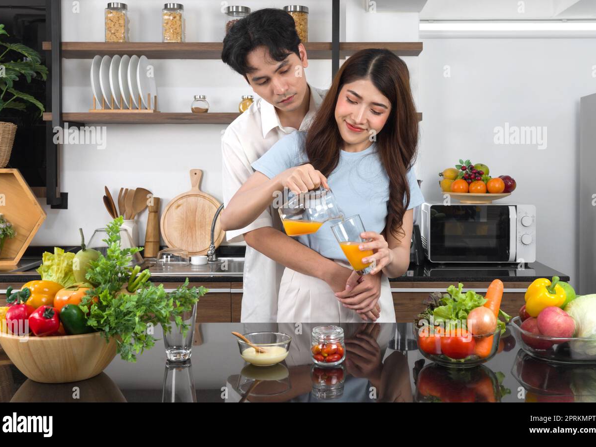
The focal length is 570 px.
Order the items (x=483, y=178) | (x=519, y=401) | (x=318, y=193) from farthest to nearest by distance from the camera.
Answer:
(x=483, y=178) > (x=318, y=193) > (x=519, y=401)

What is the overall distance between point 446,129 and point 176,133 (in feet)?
5.35

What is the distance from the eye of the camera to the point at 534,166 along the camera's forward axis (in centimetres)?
345

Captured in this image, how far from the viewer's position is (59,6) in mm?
3134

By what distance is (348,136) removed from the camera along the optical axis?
1.61 metres

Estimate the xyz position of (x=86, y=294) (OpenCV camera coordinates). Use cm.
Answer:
(-41, 14, 111)

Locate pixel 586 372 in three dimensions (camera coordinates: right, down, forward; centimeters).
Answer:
(61, 31, 119)

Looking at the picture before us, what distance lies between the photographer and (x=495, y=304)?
1.27 m

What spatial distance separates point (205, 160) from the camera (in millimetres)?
3421

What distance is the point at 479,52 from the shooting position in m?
3.41

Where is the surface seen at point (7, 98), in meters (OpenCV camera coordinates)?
(-1.70, -0.73, 3.33)

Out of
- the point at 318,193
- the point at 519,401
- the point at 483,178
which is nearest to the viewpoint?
the point at 519,401

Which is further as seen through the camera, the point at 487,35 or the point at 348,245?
the point at 487,35

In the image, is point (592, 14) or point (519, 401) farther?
point (592, 14)

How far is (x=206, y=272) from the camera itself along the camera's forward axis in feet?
9.29

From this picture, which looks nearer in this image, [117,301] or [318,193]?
[117,301]

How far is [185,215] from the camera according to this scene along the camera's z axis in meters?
3.36

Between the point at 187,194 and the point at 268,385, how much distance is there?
7.81 ft

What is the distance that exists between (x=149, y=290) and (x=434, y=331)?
1.94 feet

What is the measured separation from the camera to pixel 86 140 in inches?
133

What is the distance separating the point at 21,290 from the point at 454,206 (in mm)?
2304

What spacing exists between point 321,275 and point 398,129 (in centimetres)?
49

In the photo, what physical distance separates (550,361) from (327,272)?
0.66m
